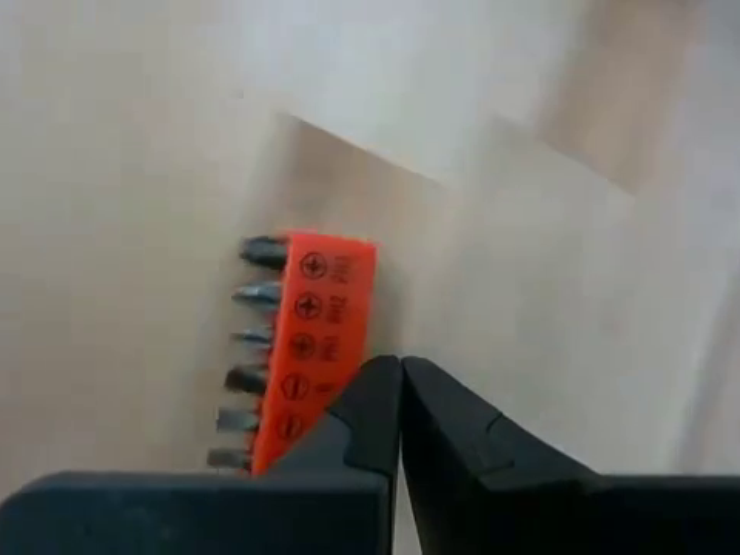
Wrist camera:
Work out how far the surface at (683, 221) is from the camera's viewpoint.
A. 19.6 cm
B. 4.3 cm
C. 11.8 cm
D. 7.1 cm
C. 11.8 cm
Estimate the camera's range to the surface at (45, 148).
A. 3.9 cm
B. 7.5 cm
B. 7.5 cm
What's the range from the camera to the surface at (384, 295)?
A. 14.5 cm
B. 9.6 cm
B. 9.6 cm
Tell me the distance between the camera and the surface at (309, 347).
A. 1.9 cm
B. 8.6 cm
C. 3.1 cm
D. 5.2 cm
B. 8.6 cm
Along the viewing direction, how far away is the surface at (173, 373)?
A. 8.4 cm
B. 5.3 cm
A. 8.4 cm
What is the Euclidean distance between the surface at (384, 295) and the surface at (683, 221)?
A. 3.9 cm
B. 7.5 cm
B. 7.5 cm
